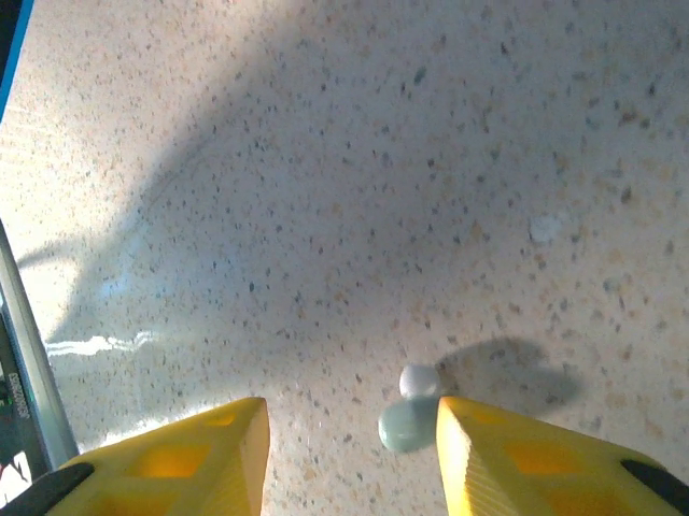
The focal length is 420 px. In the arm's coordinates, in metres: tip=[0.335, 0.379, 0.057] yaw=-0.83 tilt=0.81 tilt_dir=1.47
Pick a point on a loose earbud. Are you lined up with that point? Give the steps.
Loose earbud: pixel (409, 417)
Spot straight below the gripper: (427, 390)
Offset right in the picture ≈ -0.004 m
Offset up in the picture ≈ -0.007 m
Picture right, in the arm's axes = (cos(yaw), sin(yaw)) = (cos(-0.83), sin(-0.83)) = (0.675, -0.738)
Picture up, in the arm's axes = (-sin(yaw), cos(yaw)) = (0.738, 0.675)
Move = offset right × picture right + offset up × picture up = -0.004 × (0.675, -0.738) + (-0.007) × (0.738, 0.675) = (-0.008, -0.002) m
New position = tip + move = (0.335, 0.379) + (-0.008, -0.002) = (0.327, 0.377) m
Length of the move = √((-0.008)² + (-0.002)²) = 0.008 m
Lined up (within 0.02 m)? 0.008 < 0.02, so yes
